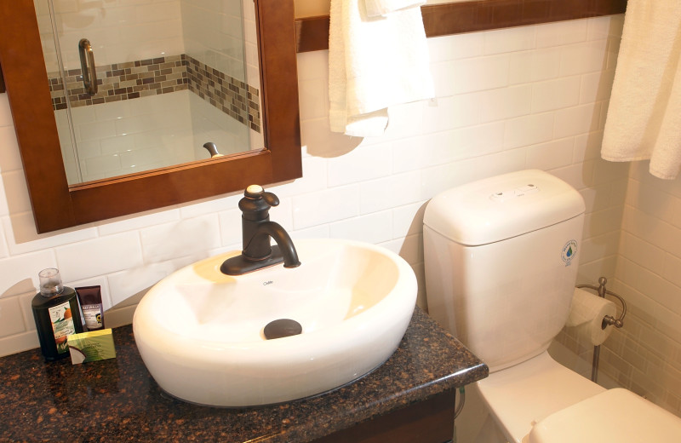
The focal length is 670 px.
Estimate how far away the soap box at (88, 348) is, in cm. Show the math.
Endpoints: (68, 349), (114, 342)
Real span ≈ 9.0 cm
Span in the image = √((114 − 68)² + (349 − 342)²) = 47 px
Depth = focal length × real span / span in the image = 670 × 9.0 / 47 = 128.3 cm
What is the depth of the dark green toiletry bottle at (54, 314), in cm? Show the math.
Endpoints: (46, 268), (66, 356)
Real span ≈ 17.5 cm
Span in the image = √((66 − 46)² + (356 − 268)²) = 90 px
Depth = focal length × real span / span in the image = 670 × 17.5 / 90 = 130.3 cm
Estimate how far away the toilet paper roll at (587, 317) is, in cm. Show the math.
Endpoints: (570, 308), (614, 327)
Real span ≈ 14.1 cm
Span in the image = √((614 − 570)² + (327 − 308)²) = 48 px
Depth = focal length × real span / span in the image = 670 × 14.1 / 48 = 196.8 cm
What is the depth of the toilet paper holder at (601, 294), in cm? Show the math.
Endpoints: (591, 284), (618, 328)
Real span ≈ 15.7 cm
Span in the image = √((618 − 591)² + (328 − 284)²) = 52 px
Depth = focal length × real span / span in the image = 670 × 15.7 / 52 = 202.3 cm
